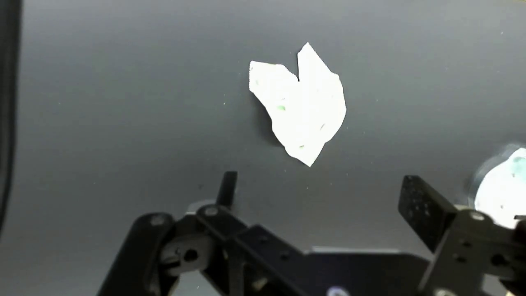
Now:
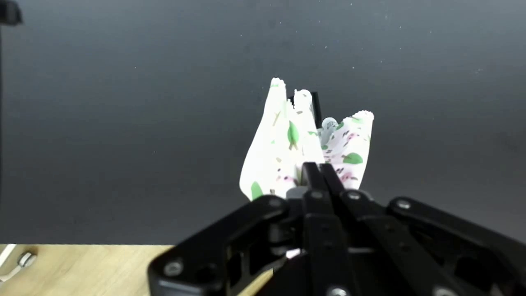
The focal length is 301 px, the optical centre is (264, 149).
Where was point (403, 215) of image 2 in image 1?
on the gripper
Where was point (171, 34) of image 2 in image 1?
[138, 153]
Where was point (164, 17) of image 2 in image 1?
[132, 138]
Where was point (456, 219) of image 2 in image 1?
on the gripper
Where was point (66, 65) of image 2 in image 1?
[15, 177]
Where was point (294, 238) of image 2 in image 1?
on the gripper
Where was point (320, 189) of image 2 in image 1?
on the gripper
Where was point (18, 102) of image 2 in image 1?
out of view
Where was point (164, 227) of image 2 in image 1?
out of view
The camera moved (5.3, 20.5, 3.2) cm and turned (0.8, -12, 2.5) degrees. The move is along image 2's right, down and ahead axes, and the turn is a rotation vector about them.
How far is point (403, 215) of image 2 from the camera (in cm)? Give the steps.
Match in image 1: it moves with the camera, so can't triangulate
Depth ≈ 11.6 cm
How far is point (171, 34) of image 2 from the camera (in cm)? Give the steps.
Match in image 1: (138, 153)
Lens distortion: small
Without the rotation = (138, 153) rotated by (-0.8, 12, -2.5) degrees = (207, 161)
Shift in y = 161 − 34 = 127 px
Pixels from centre = 161 − 149 = 12 px
Depth = (focal length × move down − pixels from centre × move ahead) ÷ shift = (301 × 20.5 − 12 × 3.2) ÷ 127 = (6170.5 − 38.4) ÷ 127 = 6132.1 ÷ 127 = 48.3 cm
